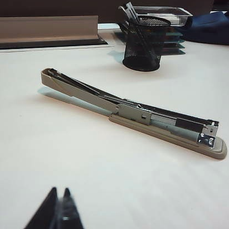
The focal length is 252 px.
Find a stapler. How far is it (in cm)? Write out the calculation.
Position in the image: (135, 114)
Endpoints: (41, 77), (225, 143)
Apparent size = √((225 − 41)² + (143 − 77)²) = 195 px
Actual size ≈ 29.1 cm
Depth = focal length × actual size ÷ apparent size = 252 × 29.1 ÷ 195 = 37.6 cm
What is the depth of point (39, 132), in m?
0.353
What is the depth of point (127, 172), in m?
0.299
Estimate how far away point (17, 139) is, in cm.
34.0
